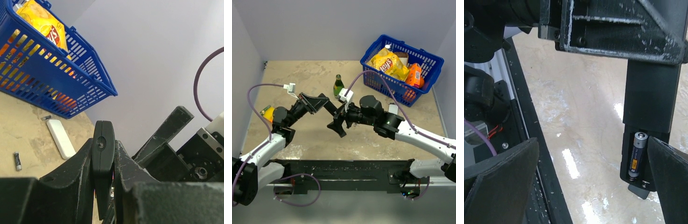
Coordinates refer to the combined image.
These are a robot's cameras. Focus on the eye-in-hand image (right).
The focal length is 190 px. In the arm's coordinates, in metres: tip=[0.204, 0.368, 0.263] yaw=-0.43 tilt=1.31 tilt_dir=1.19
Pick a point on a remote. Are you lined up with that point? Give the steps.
Remote: at (651, 96)
Where the gripper would land if it went straight down: (615, 179)
Offset right in the picture ≈ 0.046 m
Offset up in the picture ≈ 0.027 m
Picture right, in the arm's axes = (cos(yaw), sin(yaw)) = (cos(-0.43), sin(-0.43)) = (0.909, -0.417)
Picture up, in the arm's axes = (-sin(yaw), cos(yaw)) = (0.417, 0.909)
Move = offset right * picture right + offset up * picture up = 0.046 * (0.909, -0.417) + 0.027 * (0.417, 0.909) = (0.053, 0.005) m
Goal = tip + move = (0.204, 0.368) + (0.053, 0.005) = (0.257, 0.373) m
Length of the move = sqrt(0.053^2 + 0.005^2) = 0.053 m
Lined up (within 0.02 m)? 0.053 >= 0.02, so no
